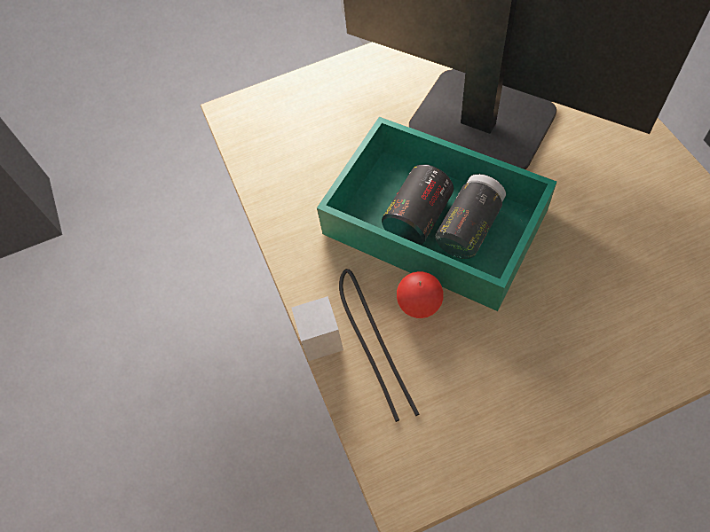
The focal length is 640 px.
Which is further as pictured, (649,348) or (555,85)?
(555,85)

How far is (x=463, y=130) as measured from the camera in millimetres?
1095

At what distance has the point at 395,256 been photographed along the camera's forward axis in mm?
960

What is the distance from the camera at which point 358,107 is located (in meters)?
1.153

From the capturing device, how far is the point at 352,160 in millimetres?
1000

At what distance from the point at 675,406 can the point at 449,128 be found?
21.99 inches

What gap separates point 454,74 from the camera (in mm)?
1160

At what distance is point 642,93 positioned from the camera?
0.900 meters

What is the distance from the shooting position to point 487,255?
3.216ft

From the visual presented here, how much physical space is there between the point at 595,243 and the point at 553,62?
0.912ft

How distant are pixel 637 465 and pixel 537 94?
3.408ft

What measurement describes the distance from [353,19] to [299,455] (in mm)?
1082

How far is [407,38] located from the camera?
1.044m

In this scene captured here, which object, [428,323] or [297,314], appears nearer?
[297,314]

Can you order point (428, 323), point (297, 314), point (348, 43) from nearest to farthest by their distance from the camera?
point (297, 314)
point (428, 323)
point (348, 43)

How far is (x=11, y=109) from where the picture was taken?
2347 mm

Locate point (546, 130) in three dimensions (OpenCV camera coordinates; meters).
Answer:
(0.324, -0.229, 1.083)

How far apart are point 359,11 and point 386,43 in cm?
6.8

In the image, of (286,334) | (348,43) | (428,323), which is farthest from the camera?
(348,43)

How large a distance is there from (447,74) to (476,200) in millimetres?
333

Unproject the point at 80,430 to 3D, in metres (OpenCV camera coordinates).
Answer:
(-0.742, 0.445, 1.728)

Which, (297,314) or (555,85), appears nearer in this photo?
(297,314)

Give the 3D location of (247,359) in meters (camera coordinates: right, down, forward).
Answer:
(-0.302, 0.262, 1.792)
